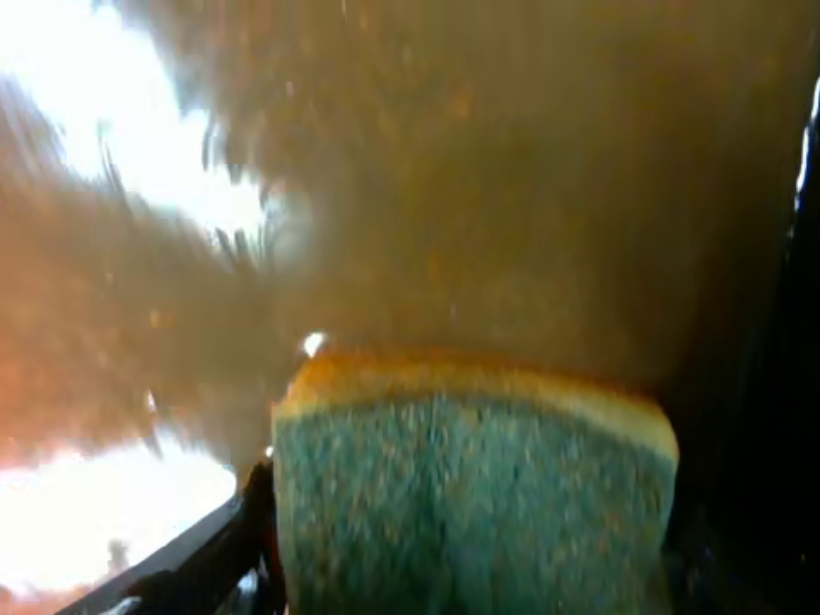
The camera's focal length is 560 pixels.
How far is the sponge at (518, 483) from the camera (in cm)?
8.3
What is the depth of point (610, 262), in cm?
9.1
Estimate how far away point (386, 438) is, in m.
0.080
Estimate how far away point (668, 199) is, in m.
0.090
